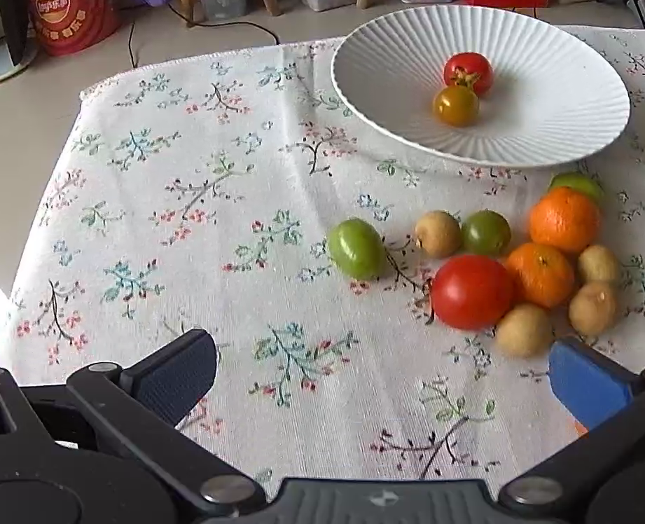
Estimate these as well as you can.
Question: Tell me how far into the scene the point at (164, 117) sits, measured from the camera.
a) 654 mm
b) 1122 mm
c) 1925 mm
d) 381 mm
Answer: d

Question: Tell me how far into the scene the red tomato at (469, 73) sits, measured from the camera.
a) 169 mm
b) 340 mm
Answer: b

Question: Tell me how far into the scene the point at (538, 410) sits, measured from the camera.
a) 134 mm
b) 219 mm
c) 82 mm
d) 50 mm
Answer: b

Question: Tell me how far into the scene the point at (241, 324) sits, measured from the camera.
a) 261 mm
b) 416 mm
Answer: a

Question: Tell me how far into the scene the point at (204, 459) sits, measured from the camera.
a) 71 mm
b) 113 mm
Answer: a

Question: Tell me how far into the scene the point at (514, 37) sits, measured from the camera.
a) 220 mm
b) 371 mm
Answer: b

